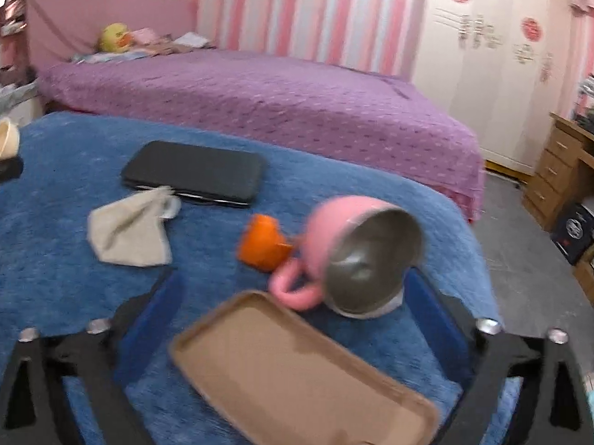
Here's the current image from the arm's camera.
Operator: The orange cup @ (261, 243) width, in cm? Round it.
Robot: 4 cm
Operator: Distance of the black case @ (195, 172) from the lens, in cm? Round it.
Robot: 29 cm
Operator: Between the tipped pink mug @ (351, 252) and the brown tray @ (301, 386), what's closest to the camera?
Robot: the brown tray
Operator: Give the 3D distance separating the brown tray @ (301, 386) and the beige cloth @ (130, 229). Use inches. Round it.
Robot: 7 in
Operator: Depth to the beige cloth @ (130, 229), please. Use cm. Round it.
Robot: 20 cm
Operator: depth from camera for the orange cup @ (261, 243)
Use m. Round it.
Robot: 0.20 m
